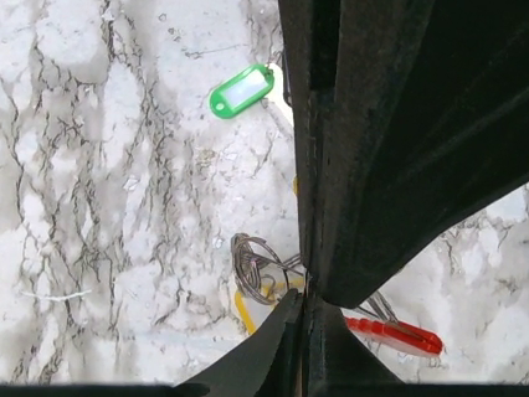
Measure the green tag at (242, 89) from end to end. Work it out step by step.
Physical span ≈ 4.8 cm
Edge pixels: (212, 110), (270, 71)
Span in pixels = sqrt((270 - 212)^2 + (110 - 71)^2) = 70 px
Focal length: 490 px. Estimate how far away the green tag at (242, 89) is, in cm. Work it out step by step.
Distance = focal length * physical span / span in pixels = 490 * 4.8 / 70 = 33.6 cm
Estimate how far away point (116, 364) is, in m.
0.293
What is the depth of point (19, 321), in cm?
29.3
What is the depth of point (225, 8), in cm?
34.0
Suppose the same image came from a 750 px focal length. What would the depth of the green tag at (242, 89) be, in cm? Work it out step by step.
Distance = focal length * physical span / span in pixels = 750 * 4.8 / 70 = 51.4 cm
